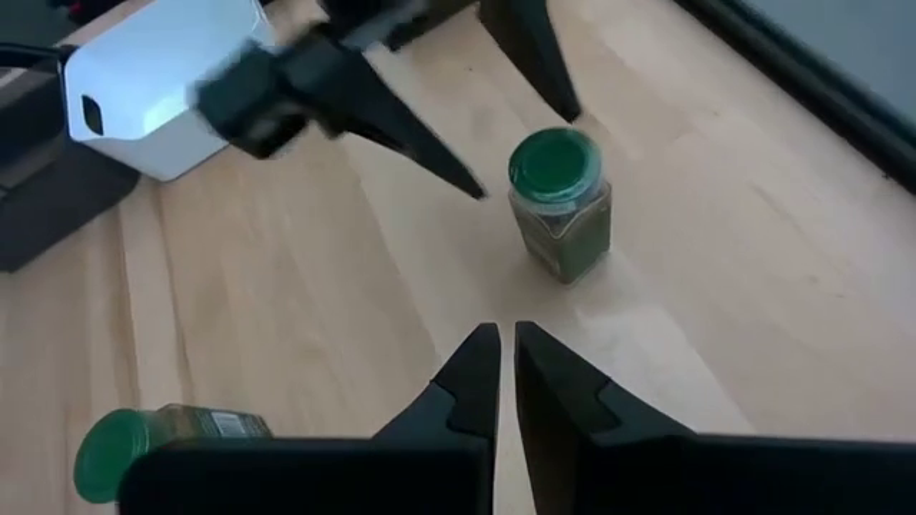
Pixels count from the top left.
To decrease the gap between the green lid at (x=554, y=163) and the jar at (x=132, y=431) by moving only the green lid, do I sweep it left or right in the image?
Left
In a photo editor, should I drag the jar right or left to bring it horizontally closer to the green lid?
Right
